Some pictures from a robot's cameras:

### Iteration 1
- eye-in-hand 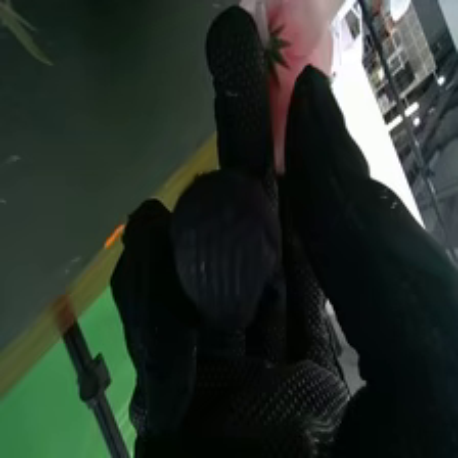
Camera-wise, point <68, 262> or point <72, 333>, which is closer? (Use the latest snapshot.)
point <68, 262>

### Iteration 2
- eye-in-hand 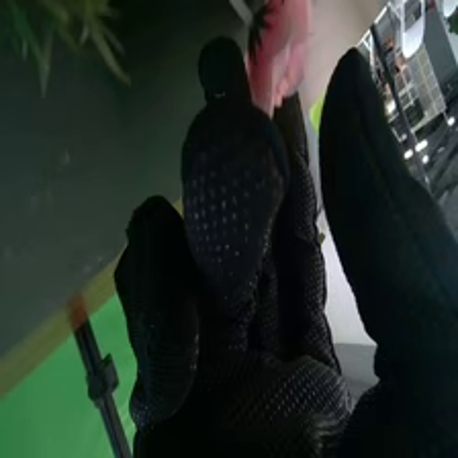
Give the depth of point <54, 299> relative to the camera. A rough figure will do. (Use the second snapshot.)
about 21 cm
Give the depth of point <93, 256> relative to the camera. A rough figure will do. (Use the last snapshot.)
about 20 cm
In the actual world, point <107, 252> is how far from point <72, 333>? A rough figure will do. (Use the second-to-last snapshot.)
about 15 cm
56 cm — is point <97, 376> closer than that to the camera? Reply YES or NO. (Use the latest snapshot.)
YES
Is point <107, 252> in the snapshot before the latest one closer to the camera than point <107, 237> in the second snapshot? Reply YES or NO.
NO
